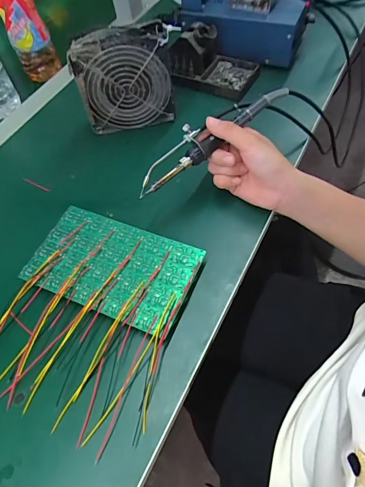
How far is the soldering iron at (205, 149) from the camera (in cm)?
39.1
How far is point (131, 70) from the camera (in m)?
0.446
